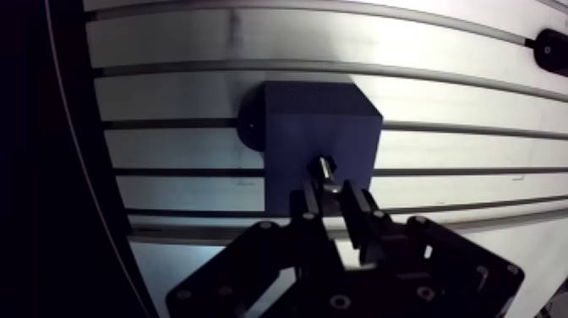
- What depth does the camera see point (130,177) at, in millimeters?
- Around 298 mm.
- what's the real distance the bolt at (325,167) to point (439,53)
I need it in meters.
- Somewhere around 0.153 m.
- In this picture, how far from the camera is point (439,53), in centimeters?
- I'd estimate 24.2 cm.
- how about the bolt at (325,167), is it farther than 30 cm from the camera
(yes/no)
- no
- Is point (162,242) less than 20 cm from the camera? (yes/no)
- no
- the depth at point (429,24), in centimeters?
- 23.0 cm from the camera.
